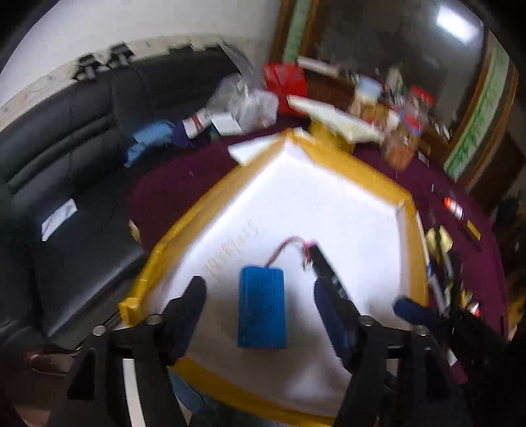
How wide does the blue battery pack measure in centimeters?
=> 3.5
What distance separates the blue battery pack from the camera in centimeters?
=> 13.9
